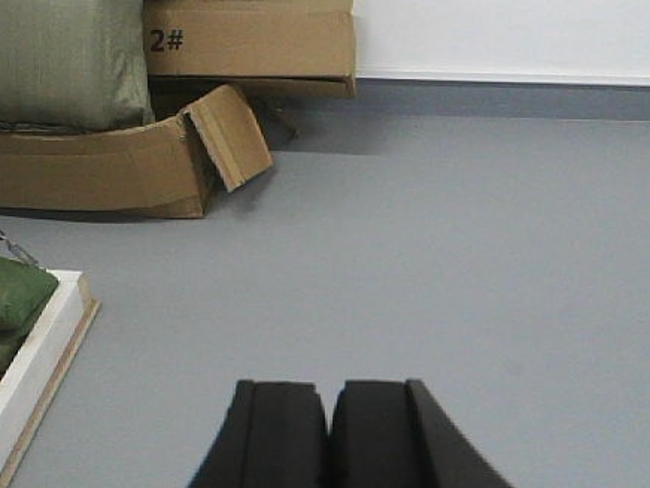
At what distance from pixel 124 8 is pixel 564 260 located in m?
1.07

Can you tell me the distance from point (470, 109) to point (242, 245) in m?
0.84

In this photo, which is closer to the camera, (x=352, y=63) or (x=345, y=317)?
(x=345, y=317)

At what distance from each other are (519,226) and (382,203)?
323 mm

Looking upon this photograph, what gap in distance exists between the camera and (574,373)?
52.16 inches

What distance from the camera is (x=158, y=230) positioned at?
1.70 metres

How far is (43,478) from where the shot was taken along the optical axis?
1.17 metres

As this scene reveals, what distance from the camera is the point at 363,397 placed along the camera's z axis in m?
0.13

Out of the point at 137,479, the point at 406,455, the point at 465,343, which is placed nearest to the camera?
the point at 406,455

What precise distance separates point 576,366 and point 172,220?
944 mm

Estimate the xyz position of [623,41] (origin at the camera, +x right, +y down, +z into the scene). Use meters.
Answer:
(0.785, -0.534, 1.946)

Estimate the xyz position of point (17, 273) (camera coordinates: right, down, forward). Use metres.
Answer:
(-0.548, 0.053, 1.324)

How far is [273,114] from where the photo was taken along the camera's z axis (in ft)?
6.75

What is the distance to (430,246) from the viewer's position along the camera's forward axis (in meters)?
1.63

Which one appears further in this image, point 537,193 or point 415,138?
point 415,138

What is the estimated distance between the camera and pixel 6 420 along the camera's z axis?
3.847 feet

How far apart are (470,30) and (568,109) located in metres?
0.37

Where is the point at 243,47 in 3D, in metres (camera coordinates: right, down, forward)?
(-0.192, -0.465, 1.743)

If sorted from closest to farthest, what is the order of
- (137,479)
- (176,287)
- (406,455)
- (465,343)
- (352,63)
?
(406,455), (137,479), (465,343), (176,287), (352,63)

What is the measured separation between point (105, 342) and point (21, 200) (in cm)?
49.9

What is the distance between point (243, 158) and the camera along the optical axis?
1730mm

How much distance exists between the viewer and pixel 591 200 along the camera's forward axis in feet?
5.78

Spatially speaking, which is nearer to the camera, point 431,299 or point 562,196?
point 431,299
